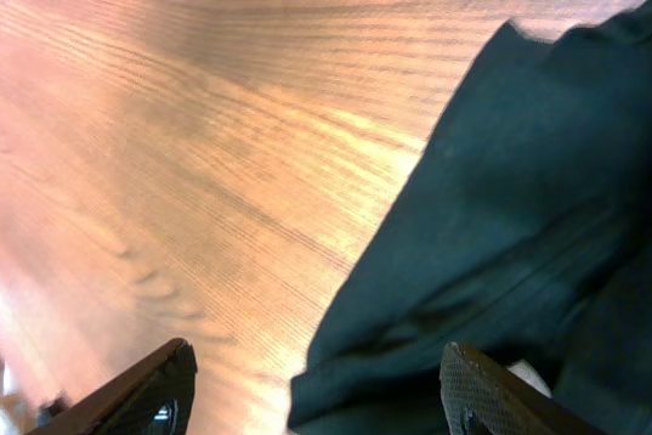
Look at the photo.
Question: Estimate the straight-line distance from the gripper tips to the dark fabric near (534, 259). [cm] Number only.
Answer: 11.8

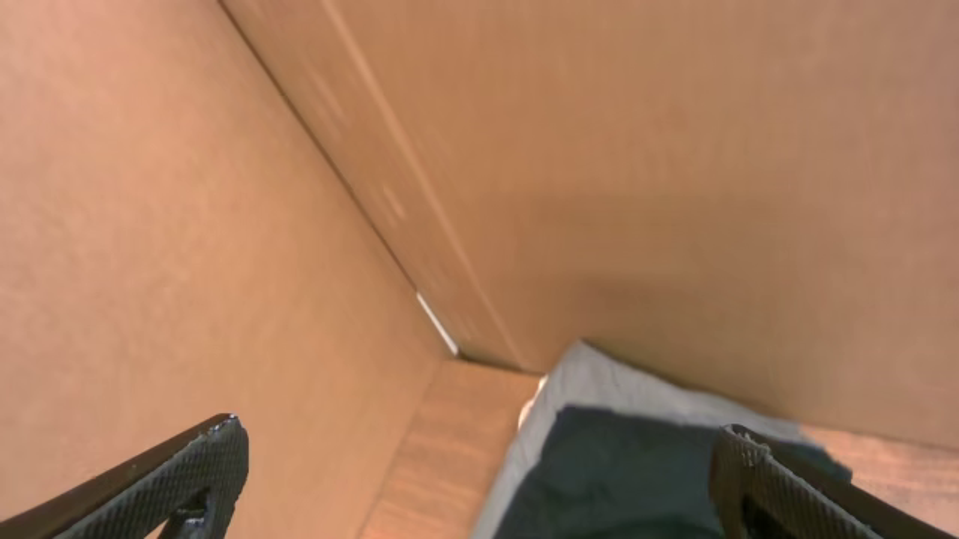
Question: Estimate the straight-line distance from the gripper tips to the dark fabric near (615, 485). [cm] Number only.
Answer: 34.6

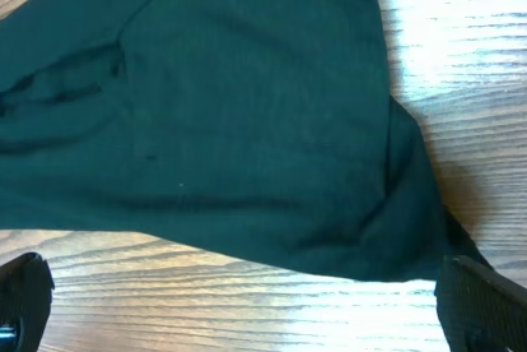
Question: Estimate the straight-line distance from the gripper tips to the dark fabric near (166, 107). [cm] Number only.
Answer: 21.0

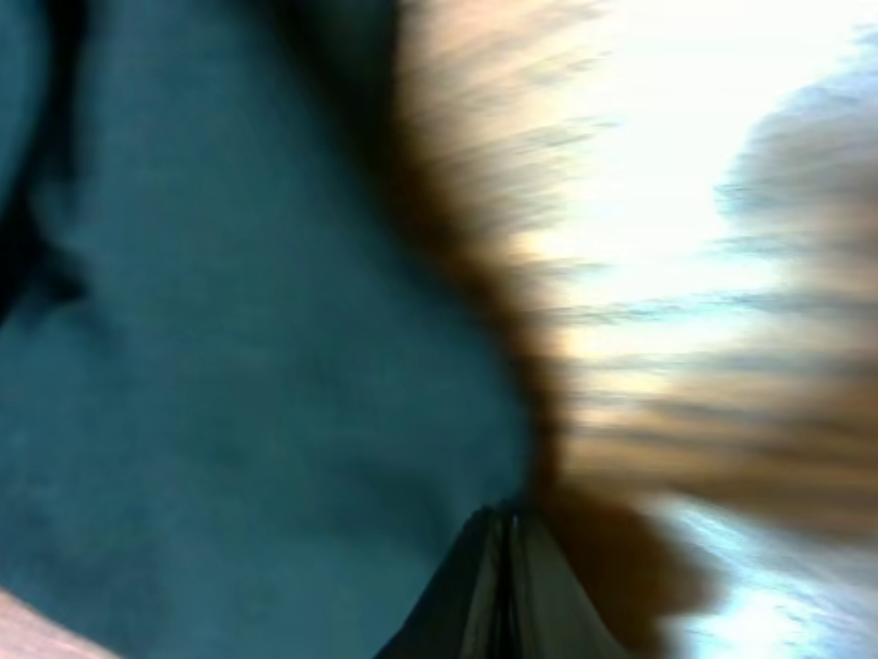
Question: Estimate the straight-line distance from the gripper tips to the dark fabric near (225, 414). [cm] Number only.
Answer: 7.5

